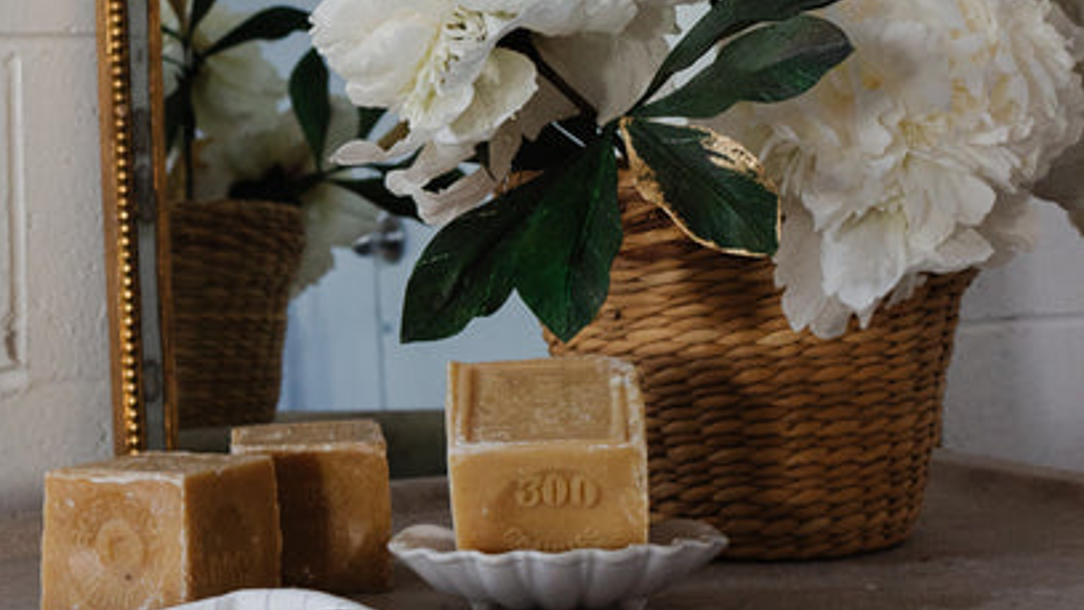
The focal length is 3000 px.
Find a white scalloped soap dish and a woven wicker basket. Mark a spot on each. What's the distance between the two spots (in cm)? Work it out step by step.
White scalloped soap dish: pixel (557, 571), depth ≈ 110.2 cm
Woven wicker basket: pixel (773, 398), depth ≈ 125.2 cm
Difference across the image ≈ 11.1 cm
Depth difference = 125.2 − 110.2 = 15.0 cm
Straight-line distance = √(difference across the image² + depth difference²) = √(11.1² + 15.0²) = 18.7 cm
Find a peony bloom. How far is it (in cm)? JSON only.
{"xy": [464, 19], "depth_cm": 118.0}
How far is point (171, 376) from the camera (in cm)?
145.7
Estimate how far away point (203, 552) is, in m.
1.10
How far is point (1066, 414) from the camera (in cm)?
167.6
